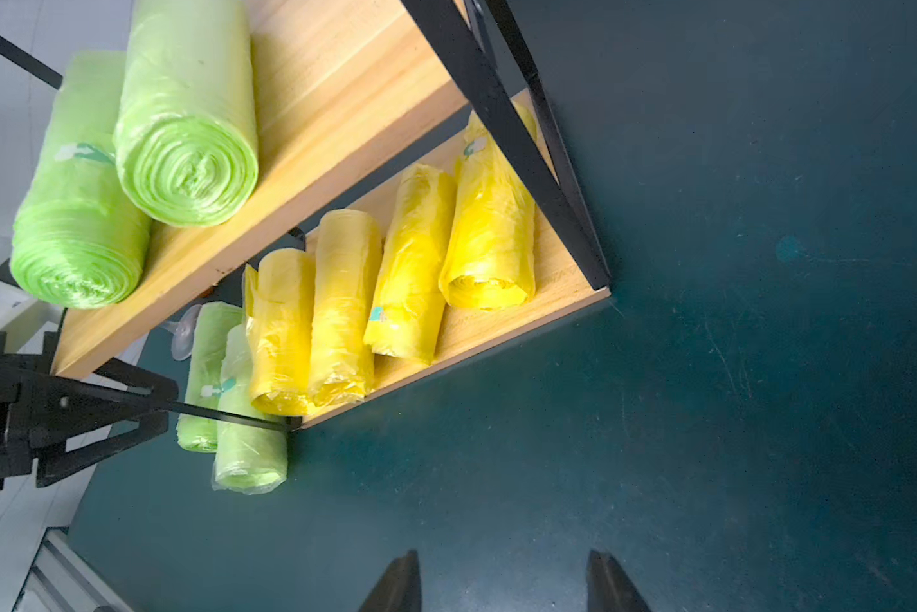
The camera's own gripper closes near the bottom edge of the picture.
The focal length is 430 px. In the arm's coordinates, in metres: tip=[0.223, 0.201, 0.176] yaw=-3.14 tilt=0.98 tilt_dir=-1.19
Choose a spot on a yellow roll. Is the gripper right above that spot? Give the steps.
Yellow roll: pixel (281, 282)
Spot straight below the gripper: (641, 563)
Offset right in the picture: about -0.249 m
Offset up in the picture: about 0.191 m
Picture right, in the arm's axes = (cos(yaw), sin(yaw)) = (cos(-3.14), sin(-3.14)) = (-1.000, -0.002)
Picture up, in the arm's axes = (-sin(yaw), cos(yaw)) = (0.002, -1.000)
Move = offset right * picture right + offset up * picture up = -0.249 * (-1.000, -0.002) + 0.191 * (0.002, -1.000) = (0.249, -0.191) m
Goal = tip + move = (0.223, 0.201) + (0.249, -0.191) = (0.472, 0.010) m
Length of the move = sqrt(0.249^2 + (-0.191)^2) = 0.314 m
Lined up (within 0.02 m)? 0.314 >= 0.02, so no
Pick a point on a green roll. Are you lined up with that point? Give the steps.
Green roll: pixel (186, 129)
Spot straight below the gripper: (641, 563)
Offset right in the picture: about -0.105 m
Offset up in the picture: about 0.139 m
Picture right, in the arm's axes = (cos(yaw), sin(yaw)) = (cos(-3.14), sin(-3.14)) = (-1.000, -0.002)
Picture up, in the arm's axes = (-sin(yaw), cos(yaw)) = (0.002, -1.000)
Move = offset right * picture right + offset up * picture up = -0.105 * (-1.000, -0.002) + 0.139 * (0.002, -1.000) = (0.105, -0.139) m
Goal = tip + move = (0.223, 0.201) + (0.105, -0.139) = (0.328, 0.062) m
Length of the move = sqrt(0.105^2 + (-0.139)^2) = 0.174 m
Lined up (within 0.02 m)? 0.174 >= 0.02, so no
